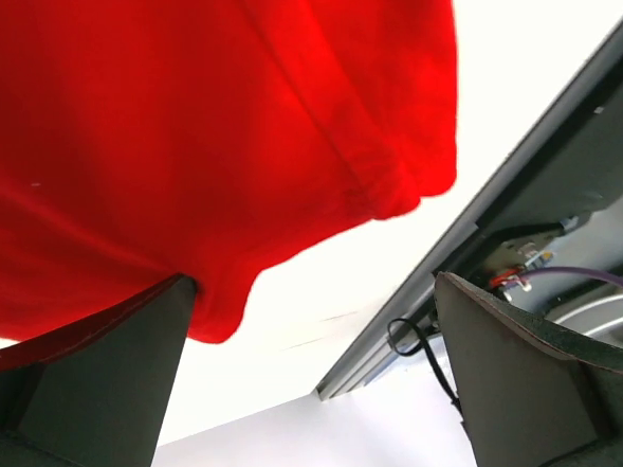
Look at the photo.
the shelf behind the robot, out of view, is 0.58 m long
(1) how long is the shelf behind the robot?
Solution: 0.58 m
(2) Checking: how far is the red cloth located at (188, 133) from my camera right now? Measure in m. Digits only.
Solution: 0.109
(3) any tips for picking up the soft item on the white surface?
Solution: pinch a fold and lift gently
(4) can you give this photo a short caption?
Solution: red cloth on a white tabletop
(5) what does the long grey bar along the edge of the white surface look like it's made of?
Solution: metal, maybe aluminium
